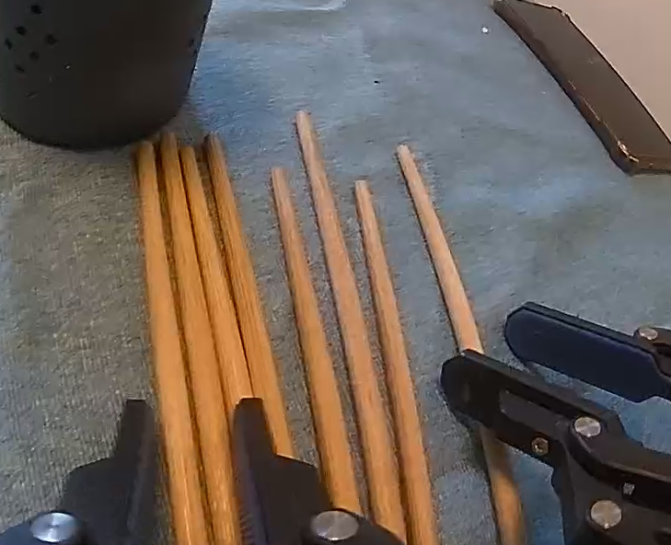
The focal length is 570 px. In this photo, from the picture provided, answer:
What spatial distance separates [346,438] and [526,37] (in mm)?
321

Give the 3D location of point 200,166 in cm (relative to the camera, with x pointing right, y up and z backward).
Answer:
(-4.4, 3.6, -18.3)

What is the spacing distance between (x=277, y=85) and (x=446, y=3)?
18.6cm

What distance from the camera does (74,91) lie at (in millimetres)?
148

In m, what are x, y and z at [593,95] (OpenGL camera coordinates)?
(0.173, 0.111, -0.330)

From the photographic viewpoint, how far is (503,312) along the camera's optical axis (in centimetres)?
19.8

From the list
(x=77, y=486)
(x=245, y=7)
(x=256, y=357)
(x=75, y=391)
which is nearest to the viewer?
(x=77, y=486)

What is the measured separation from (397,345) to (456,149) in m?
0.114

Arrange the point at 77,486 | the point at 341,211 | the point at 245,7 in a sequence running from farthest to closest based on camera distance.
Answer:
the point at 245,7 > the point at 341,211 > the point at 77,486

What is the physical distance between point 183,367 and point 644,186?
0.296 meters

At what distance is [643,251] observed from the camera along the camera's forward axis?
0.265 m

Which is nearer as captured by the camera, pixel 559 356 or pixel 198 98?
pixel 559 356

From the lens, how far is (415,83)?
0.862 ft

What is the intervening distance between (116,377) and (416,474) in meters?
0.083

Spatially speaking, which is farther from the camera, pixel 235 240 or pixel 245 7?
pixel 245 7

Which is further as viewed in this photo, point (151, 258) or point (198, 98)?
point (198, 98)

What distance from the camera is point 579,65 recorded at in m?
0.348

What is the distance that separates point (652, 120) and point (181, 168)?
13.29 inches

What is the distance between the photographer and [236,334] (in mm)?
148

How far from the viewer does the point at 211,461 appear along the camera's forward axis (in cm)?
12.7

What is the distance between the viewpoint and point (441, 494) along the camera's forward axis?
0.150 meters

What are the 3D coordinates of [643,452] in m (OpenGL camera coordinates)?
(0.074, -0.040, -0.113)

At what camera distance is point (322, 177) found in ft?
0.636
